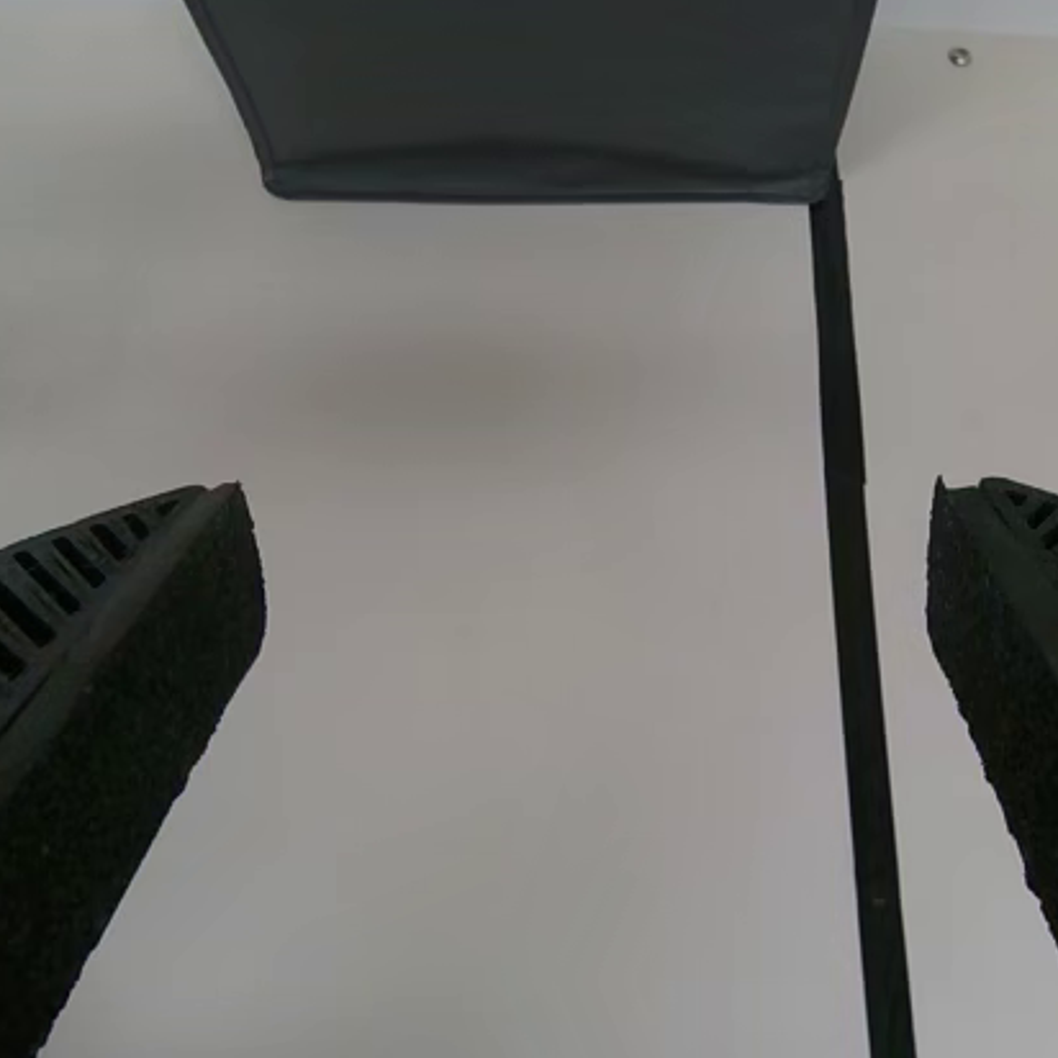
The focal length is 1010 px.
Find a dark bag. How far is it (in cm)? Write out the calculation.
Location: (440, 11)
Endpoints: (193, 15), (869, 15)
Size in the image = 869 − 193 = 676 px
Actual size ≈ 28.9 cm
Distance from the camera = focal length × actual size ÷ size in the image = 1010 × 28.9 ÷ 676 = 43.2 cm
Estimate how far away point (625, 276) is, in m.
0.515
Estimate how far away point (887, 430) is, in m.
0.485
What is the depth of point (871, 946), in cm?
38.9
